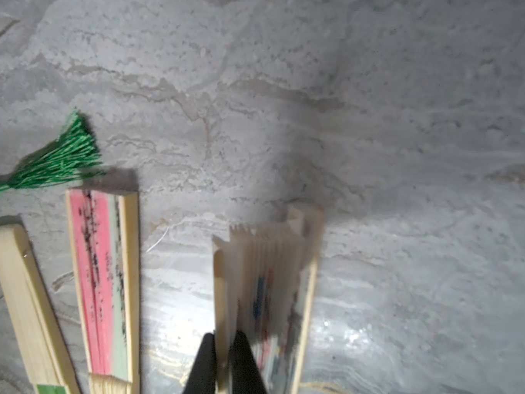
(1) How far past the fingertips, in the pointing direction, is the pink fan at pixel (x=103, y=287), in millimeters? A rough figure will do.
Solution: That'd be 43 millimetres.
(2) How far past the fingertips, in the pointing direction, is the green fan at pixel (x=27, y=295), in millimeters? A rough figure will do.
Solution: That'd be 57 millimetres.
(3) Does the pink fan at pixel (x=103, y=287) lie on the left-hand or right-hand side of the gripper?
Solution: It's left for the pink fan at pixel (x=103, y=287).
